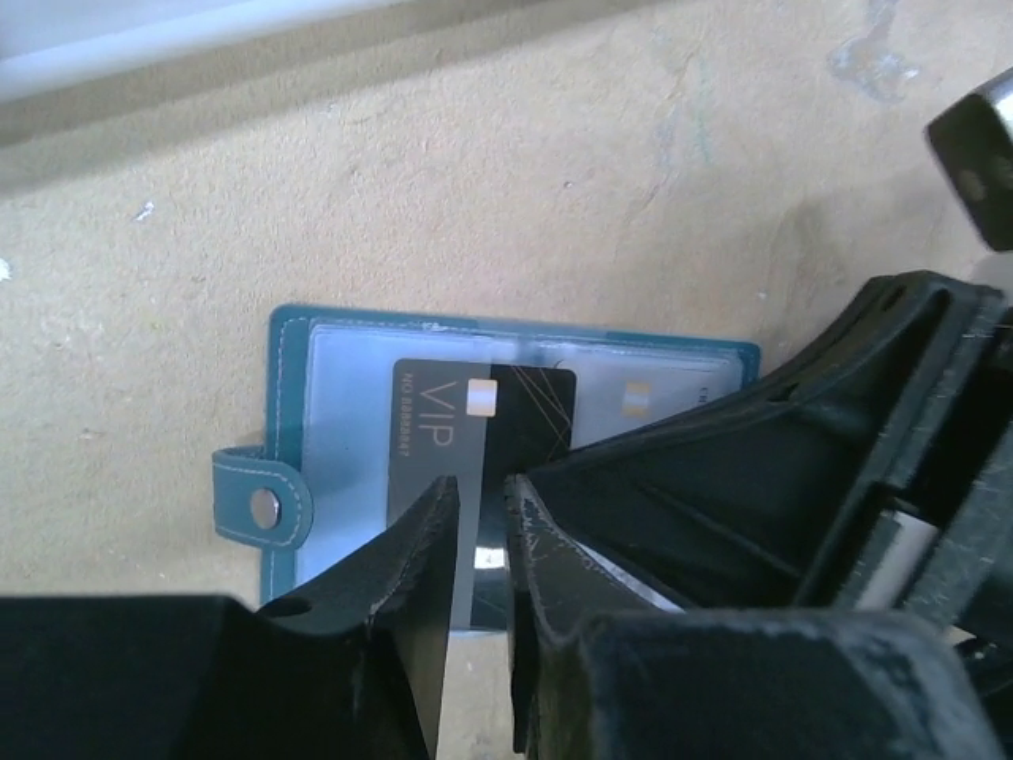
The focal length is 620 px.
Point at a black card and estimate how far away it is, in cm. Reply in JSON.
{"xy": [480, 423], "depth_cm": 18.2}
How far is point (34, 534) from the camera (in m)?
0.164
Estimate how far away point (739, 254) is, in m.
0.208
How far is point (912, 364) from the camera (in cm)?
13.8
